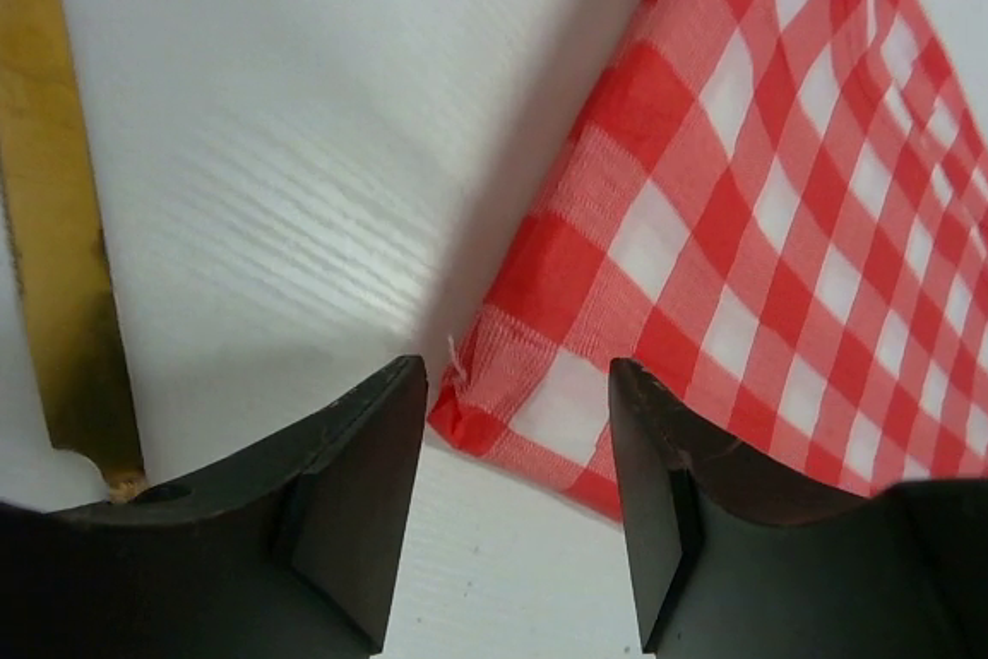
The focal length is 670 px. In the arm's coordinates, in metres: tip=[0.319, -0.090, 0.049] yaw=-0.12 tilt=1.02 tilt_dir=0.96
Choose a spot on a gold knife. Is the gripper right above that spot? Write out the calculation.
Gold knife: at (55, 226)
Where the gripper would land: (476, 363)
Error right in the image ≈ -0.084 m
Error up in the image ≈ 0.032 m
Image right, in the arm's axes = (cos(yaw), sin(yaw)) = (cos(-0.12), sin(-0.12)) = (0.993, -0.120)
Image up, in the arm's axes = (-sin(yaw), cos(yaw)) = (0.120, 0.993)
Move = error right × image right + error up × image up = -0.084 × (0.993, -0.120) + 0.032 × (0.120, 0.993) = (-0.080, 0.042) m
Target = tip + move = (0.319, -0.090) + (-0.080, 0.042) = (0.239, -0.048) m
Distance to move = √((-0.080)² + 0.042²) = 0.090 m
Lined up (within 0.02 m)? 0.090 ≥ 0.02, so no
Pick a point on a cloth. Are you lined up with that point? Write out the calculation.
Cloth: at (778, 218)
Where the gripper would land: (476, 363)
Error right in the image ≈ 0.141 m
Error up in the image ≈ 0.043 m
Image right, in the arm's axes = (cos(yaw), sin(yaw)) = (cos(-0.12), sin(-0.12)) = (0.993, -0.120)
Image up, in the arm's axes = (-sin(yaw), cos(yaw)) = (0.120, 0.993)
Move = error right × image right + error up × image up = 0.141 × (0.993, -0.120) + 0.043 × (0.120, 0.993) = (0.145, 0.026) m
Target = tip + move = (0.319, -0.090) + (0.145, 0.026) = (0.464, -0.064) m
Distance to move = √(0.145² + 0.026²) = 0.147 m
Lined up (within 0.02 m)? 0.147 ≥ 0.02, so no
